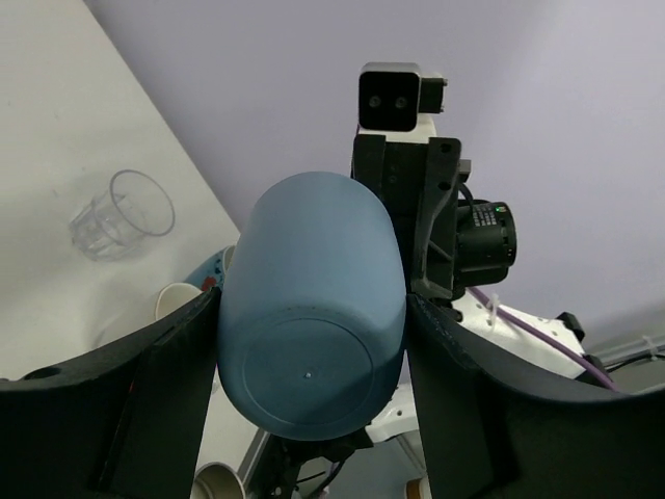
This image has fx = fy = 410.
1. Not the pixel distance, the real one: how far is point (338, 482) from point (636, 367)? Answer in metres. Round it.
0.59 m.
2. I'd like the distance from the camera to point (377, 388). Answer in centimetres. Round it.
12 cm.
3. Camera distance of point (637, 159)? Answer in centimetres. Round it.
65 cm.
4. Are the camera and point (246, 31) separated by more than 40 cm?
Yes.
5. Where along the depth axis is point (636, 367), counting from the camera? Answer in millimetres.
748 mm.
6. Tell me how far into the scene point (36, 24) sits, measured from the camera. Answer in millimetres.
548 mm.
